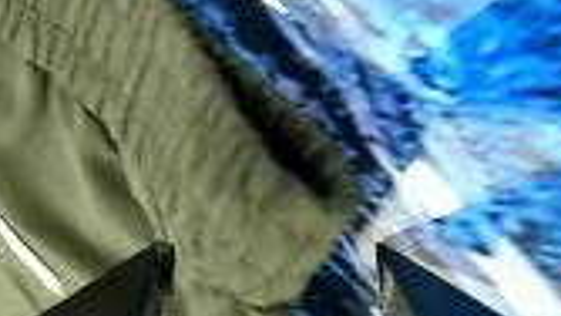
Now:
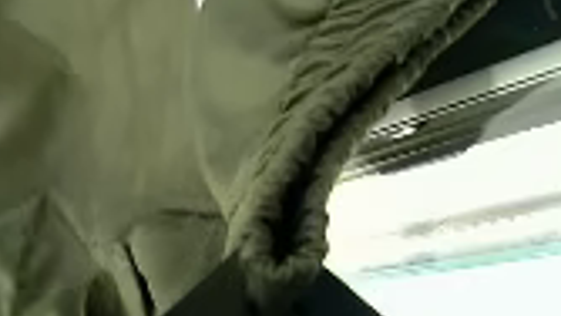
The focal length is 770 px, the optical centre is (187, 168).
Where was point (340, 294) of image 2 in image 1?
on the gripper
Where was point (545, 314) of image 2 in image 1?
out of view
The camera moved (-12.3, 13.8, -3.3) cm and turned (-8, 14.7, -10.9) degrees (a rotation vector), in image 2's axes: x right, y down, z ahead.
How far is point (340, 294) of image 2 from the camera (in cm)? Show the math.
In image 1: it moves with the camera, so can't triangulate
Depth by eye ~ 13.3 cm
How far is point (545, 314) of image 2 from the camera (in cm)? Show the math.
In image 1: out of view, so can't triangulate
Depth by eye ~ 32.4 cm
